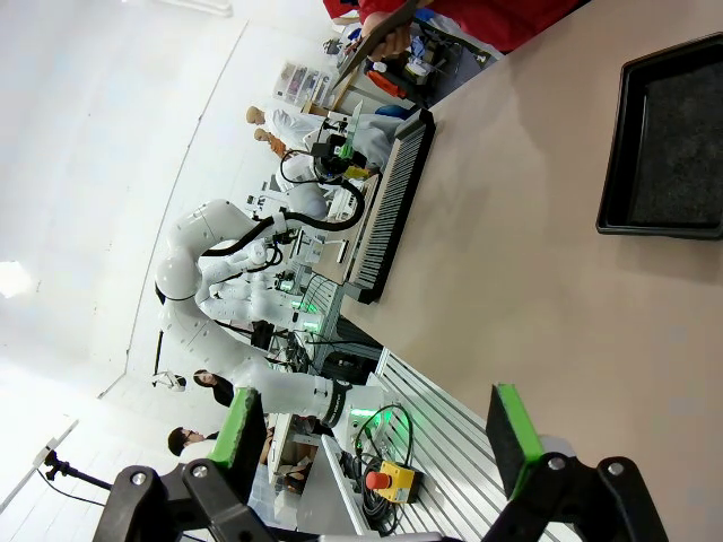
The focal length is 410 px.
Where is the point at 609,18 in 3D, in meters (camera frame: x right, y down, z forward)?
(0.323, -0.343, 0.378)

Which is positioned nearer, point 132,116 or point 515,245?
point 515,245

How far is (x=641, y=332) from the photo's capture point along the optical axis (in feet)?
0.890

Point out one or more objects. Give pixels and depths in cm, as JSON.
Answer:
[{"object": "rack", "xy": [394, 198], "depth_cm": 98.1}]

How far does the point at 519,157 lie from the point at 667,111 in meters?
0.264

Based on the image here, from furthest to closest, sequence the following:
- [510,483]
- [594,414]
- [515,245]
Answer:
[515,245]
[594,414]
[510,483]

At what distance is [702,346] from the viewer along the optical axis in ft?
0.694

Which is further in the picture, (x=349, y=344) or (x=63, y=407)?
(x=63, y=407)

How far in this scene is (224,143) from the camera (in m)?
4.539

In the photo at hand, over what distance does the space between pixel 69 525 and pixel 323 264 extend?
2640mm

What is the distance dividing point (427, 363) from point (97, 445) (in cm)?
377.8

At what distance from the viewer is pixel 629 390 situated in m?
0.264

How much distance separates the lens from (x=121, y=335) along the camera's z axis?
456.4 cm

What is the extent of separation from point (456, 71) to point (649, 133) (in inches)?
151.97

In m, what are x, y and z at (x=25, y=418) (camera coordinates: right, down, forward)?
(-3.124, 1.274, 2.642)

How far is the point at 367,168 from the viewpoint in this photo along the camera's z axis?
2.492m

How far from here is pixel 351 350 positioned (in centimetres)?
212.9

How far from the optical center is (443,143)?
0.830 meters
